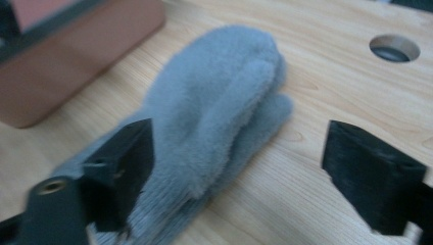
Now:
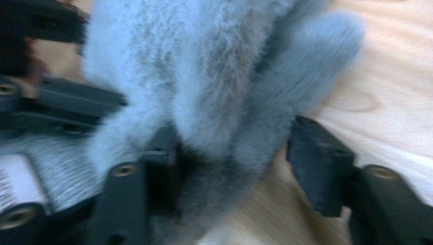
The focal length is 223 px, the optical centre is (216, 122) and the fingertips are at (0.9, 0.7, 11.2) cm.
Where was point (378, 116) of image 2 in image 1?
[304, 144]
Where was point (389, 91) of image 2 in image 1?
[308, 132]
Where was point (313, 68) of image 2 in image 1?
[272, 116]
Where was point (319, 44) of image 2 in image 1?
[273, 105]
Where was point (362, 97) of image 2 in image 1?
[295, 134]
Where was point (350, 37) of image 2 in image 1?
[288, 105]
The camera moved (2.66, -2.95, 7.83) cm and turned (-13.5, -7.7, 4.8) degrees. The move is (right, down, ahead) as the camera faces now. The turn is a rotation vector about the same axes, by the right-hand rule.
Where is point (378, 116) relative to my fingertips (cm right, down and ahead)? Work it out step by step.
Same point in image 1: (304, 144)
Lens distortion: small
With the camera's turn undone = (304, 144) rotated by (13.5, 7.7, -4.8) degrees = (341, 81)
Parallax in x = 341 − 378 = -37 px
Pixels from centre = 341 − 216 = 125 px
Depth = (focal length × move right − pixels from centre × move ahead) ÷ parallax = (223 × 2.66 − 125 × 7.83) ÷ (-37) = (593.18 − 978.75) ÷ (-37) = -385.57 ÷ (-37) = 10.4 cm
Right of the camera = (x − centre x) × depth ÷ focal length = (378 − 216) × 10.4 ÷ 223 = 7.6 cm
Down from the camera = (y − centre y) × depth ÷ focal length = (116 − 122) × 10.4 ÷ 223 = -0.3 cm
Offset = (right, down, depth) − fingertips = (7.6, -0.3, 10.4) − (0.9, 0.7, 11.2) = (6.7, -1.0, -0.8) cm
If I closed now, would that point be between the fingertips? no
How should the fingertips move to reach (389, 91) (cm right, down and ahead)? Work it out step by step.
Same point in image 1: (308, 132)
Lens distortion: small
With the camera's turn undone = (308, 132) rotated by (13.5, 7.7, -4.8) degrees = (346, 68)
Parallax in x = 346 − 389 = -43 px
Pixels from centre = 346 − 216 = 130 px
Depth = (focal length × move right − pixels from centre × move ahead) ÷ parallax = (223 × 2.66 − 130 × 7.83) ÷ (-43) = (593.18 − 1017.9) ÷ (-43) = -424.72 ÷ (-43) = 9.9 cm
Right of the camera = (x − centre x) × depth ÷ focal length = (389 − 216) × 9.9 ÷ 223 = 7.7 cm
Down from the camera = (y − centre y) × depth ÷ focal length = (91 − 122) × 9.9 ÷ 223 = -1.4 cm
Offset = (right, down, depth) − fingertips = (7.7, -1.4, 9.9) − (0.9, 0.7, 11.2) = (6.8, -2.1, -1.3) cm
If I closed now, would that point be between the fingertips? no
